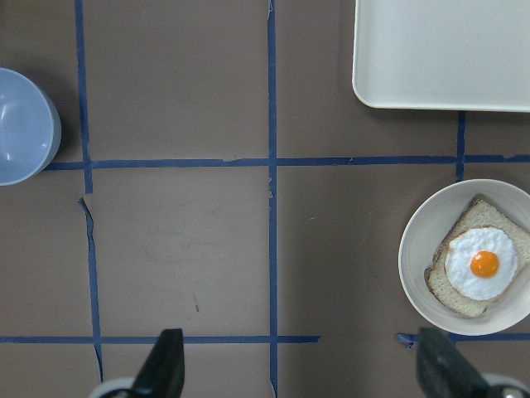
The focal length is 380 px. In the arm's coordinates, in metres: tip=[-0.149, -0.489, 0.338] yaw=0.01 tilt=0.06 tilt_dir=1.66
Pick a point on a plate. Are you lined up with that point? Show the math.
Plate: at (435, 217)
Spot straight below the gripper: (280, 229)
Error right in the picture ~ 0.199 m
Error up in the picture ~ 0.012 m
Picture right, in the arm's axes = (cos(yaw), sin(yaw)) = (cos(0.01), sin(0.01)) = (1.000, 0.010)
Picture up, in the arm's axes = (-sin(yaw), cos(yaw)) = (-0.010, 1.000)
Move = error right * picture right + error up * picture up = 0.199 * (1.000, 0.010) + 0.012 * (-0.010, 1.000) = (0.199, 0.014) m
New position = tip + move = (-0.149, -0.489) + (0.199, 0.014) = (0.050, -0.475) m
Length of the move = sqrt(0.199**2 + 0.014**2) = 0.199 m
Lined up (within 0.02 m)? 0.199 >= 0.02, so no
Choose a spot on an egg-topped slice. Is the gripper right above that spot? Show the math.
Egg-topped slice: at (481, 261)
Spot straight below the gripper: (280, 229)
Error right in the picture ~ 0.246 m
Error up in the picture ~ -0.040 m
Picture right, in the arm's axes = (cos(yaw), sin(yaw)) = (cos(0.01), sin(0.01)) = (1.000, 0.010)
Picture up, in the arm's axes = (-sin(yaw), cos(yaw)) = (-0.010, 1.000)
Move = error right * picture right + error up * picture up = 0.246 * (1.000, 0.010) + (-0.040) * (-0.010, 1.000) = (0.246, -0.038) m
New position = tip + move = (-0.149, -0.489) + (0.246, -0.038) = (0.097, -0.527) m
Length of the move = sqrt(0.246**2 + (-0.038)**2) = 0.249 m
Lined up (within 0.02 m)? 0.249 >= 0.02, so no
